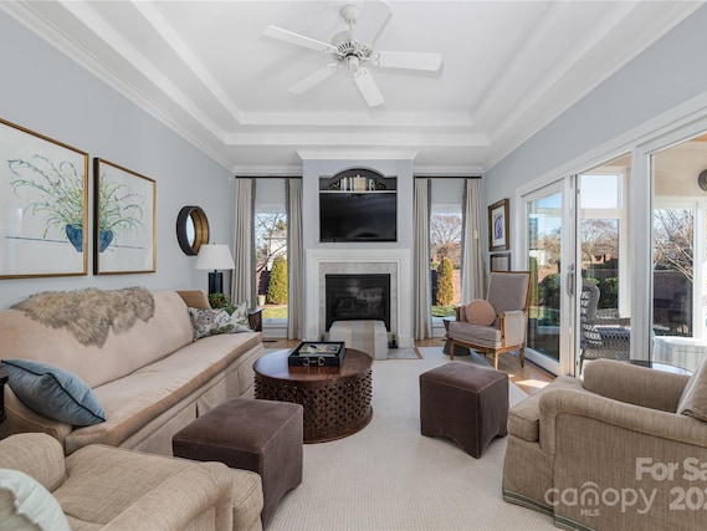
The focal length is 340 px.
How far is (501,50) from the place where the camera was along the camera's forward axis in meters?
2.77

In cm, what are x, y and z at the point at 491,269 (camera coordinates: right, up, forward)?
(208, -6, 506)

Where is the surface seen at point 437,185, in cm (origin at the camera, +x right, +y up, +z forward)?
(132, 124, 526)

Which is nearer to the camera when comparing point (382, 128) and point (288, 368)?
point (288, 368)

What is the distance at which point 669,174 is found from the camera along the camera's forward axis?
7.20 ft

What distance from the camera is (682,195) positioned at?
6.97 ft

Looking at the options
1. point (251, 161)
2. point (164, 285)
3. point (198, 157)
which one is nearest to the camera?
point (164, 285)

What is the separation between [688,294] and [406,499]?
85.0 inches

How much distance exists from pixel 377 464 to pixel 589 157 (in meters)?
2.89

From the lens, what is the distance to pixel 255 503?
4.24ft

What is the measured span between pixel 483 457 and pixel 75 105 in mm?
3578

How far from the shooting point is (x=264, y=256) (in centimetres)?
549

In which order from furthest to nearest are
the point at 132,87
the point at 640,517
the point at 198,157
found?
the point at 198,157 → the point at 132,87 → the point at 640,517

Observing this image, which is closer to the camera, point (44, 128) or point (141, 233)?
point (44, 128)

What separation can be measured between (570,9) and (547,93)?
90 cm

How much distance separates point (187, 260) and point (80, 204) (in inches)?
62.8

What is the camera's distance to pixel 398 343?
15.1ft

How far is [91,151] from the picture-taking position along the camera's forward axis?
261 cm

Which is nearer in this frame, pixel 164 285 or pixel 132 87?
pixel 132 87

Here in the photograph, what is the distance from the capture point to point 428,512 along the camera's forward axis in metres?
1.59

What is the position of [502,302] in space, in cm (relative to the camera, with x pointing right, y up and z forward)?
(181, -45, 406)

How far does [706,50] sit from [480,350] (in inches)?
113

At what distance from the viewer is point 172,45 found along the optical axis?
2639mm
